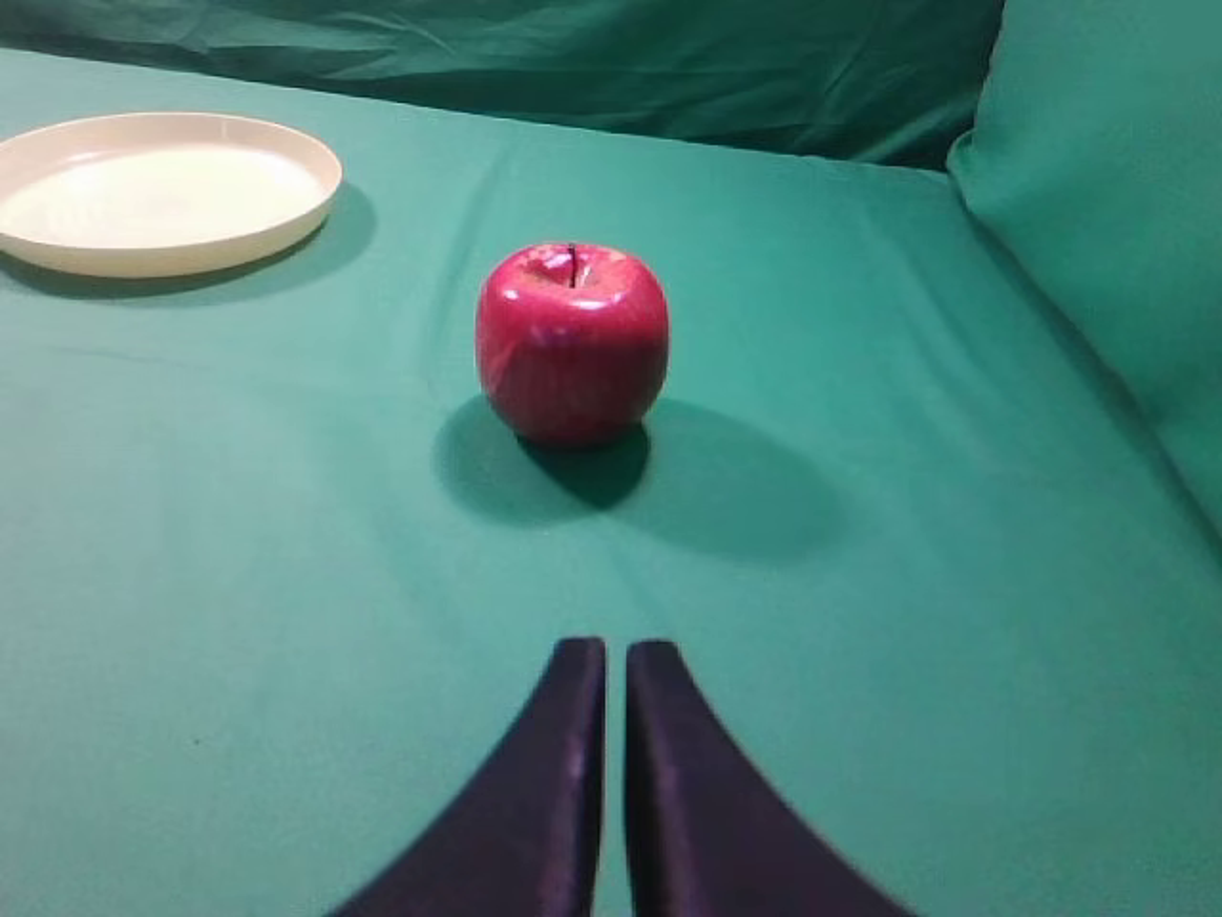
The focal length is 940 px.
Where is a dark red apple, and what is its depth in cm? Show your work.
Pixel: (569, 342)
Edge pixels: (572, 245), (572, 446)
Apparent span = 446 − 245 = 201 px
Real span ≈ 7.6 cm
Distance = focal length × real span / apparent span = 940 × 7.6 / 201 = 35.5 cm
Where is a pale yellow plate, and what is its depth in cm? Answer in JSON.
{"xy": [163, 191], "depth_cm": 51.3}
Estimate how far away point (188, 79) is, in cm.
66.8
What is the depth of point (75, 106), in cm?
60.4
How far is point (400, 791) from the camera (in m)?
0.250
